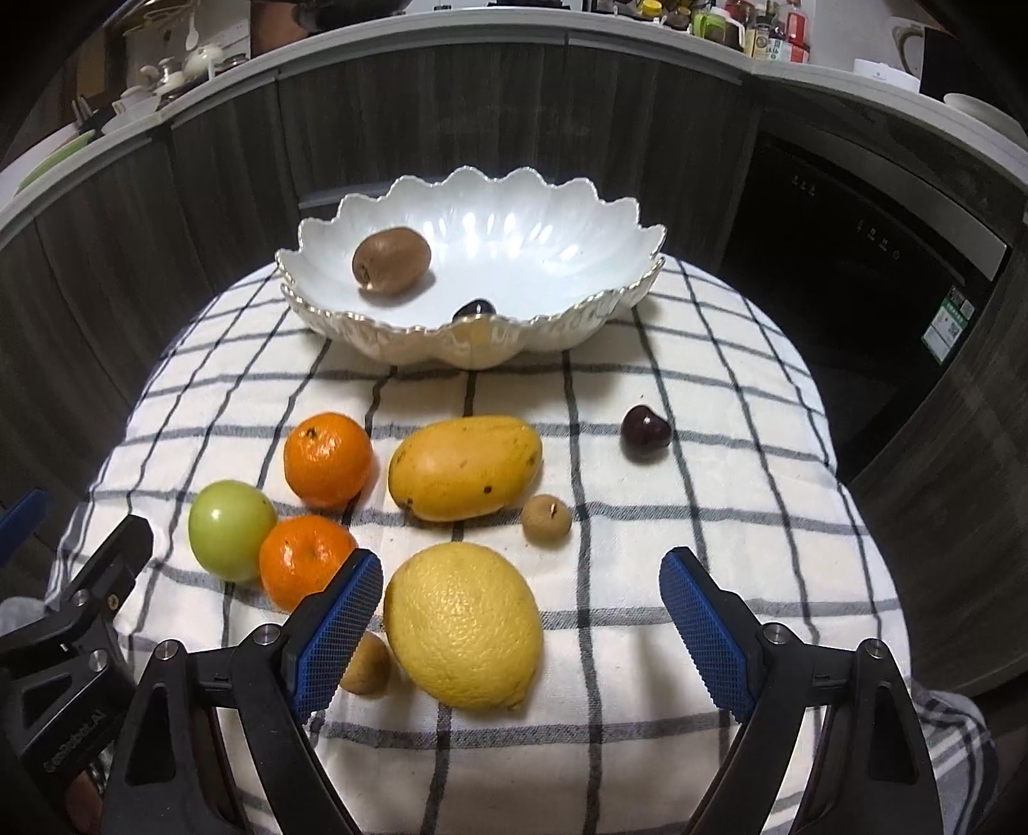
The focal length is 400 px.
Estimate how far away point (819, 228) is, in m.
0.422
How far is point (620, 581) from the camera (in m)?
0.170
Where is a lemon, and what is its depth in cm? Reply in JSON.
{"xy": [462, 616], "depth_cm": 11.1}
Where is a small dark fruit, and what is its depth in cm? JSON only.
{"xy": [644, 430], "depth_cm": 20.2}
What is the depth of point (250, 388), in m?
0.236
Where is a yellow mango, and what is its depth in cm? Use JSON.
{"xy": [466, 467], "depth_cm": 16.8}
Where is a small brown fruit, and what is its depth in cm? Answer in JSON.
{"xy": [390, 259], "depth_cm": 25.9}
